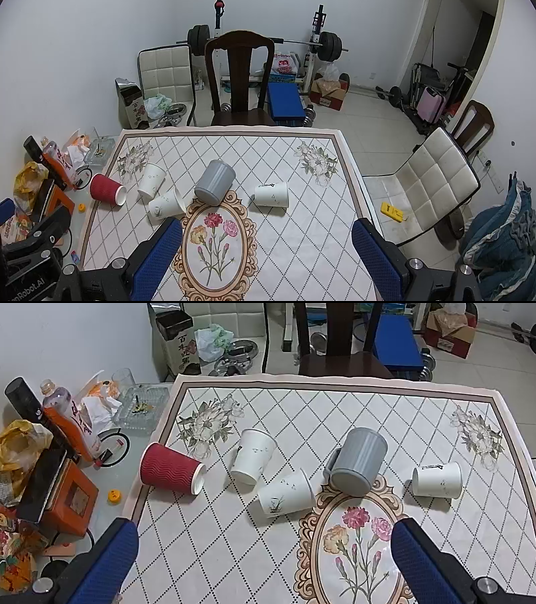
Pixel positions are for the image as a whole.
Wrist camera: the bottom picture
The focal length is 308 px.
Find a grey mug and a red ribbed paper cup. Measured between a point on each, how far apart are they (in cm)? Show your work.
Grey mug: pixel (358, 461), depth ≈ 50.6 cm
Red ribbed paper cup: pixel (171, 475), depth ≈ 53.3 cm
Offset in the image plane ≈ 32.8 cm
Depth offset = 53.3 - 50.6 = 2.7 cm
Straight-line distance = √(offset in the image plane² + depth offset²) = √(32.8² + 2.7²) = 32.9 cm
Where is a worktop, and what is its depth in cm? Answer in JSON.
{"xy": [210, 591], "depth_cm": 45.2}
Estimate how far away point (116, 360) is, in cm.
90.9
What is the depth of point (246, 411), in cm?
70.6
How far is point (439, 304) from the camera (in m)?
1.856
